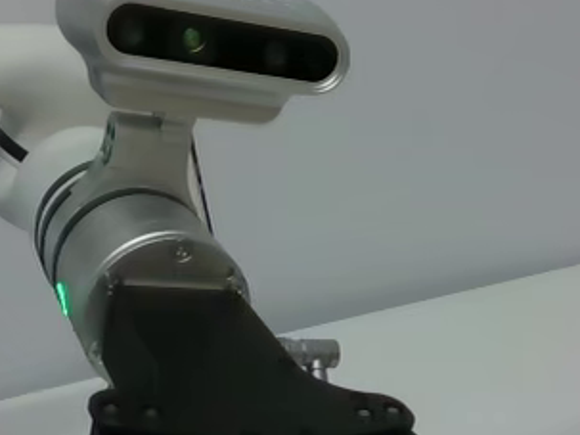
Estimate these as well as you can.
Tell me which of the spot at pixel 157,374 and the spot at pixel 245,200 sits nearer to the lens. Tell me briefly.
Should be the spot at pixel 157,374.
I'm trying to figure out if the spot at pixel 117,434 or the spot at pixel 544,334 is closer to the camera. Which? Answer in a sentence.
That's the spot at pixel 117,434.
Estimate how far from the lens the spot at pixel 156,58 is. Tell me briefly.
0.360 m from the camera.
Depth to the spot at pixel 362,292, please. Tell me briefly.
Around 0.853 m.
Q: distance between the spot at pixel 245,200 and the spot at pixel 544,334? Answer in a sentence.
My estimate is 0.234 m.
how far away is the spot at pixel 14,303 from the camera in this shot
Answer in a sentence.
I'd estimate 0.813 m.
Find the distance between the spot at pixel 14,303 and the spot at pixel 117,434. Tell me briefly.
0.540 m or so.
